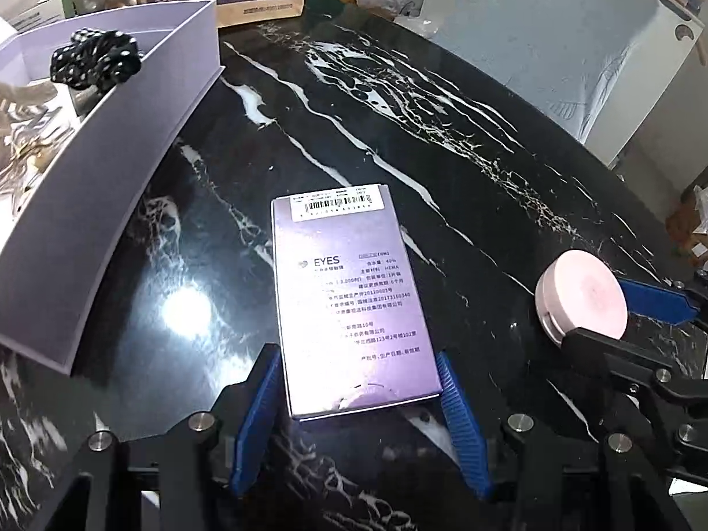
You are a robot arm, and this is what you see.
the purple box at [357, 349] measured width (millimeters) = 49
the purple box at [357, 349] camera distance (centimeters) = 11.4
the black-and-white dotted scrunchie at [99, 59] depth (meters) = 0.105
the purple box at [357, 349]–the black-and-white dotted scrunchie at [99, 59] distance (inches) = 6.4
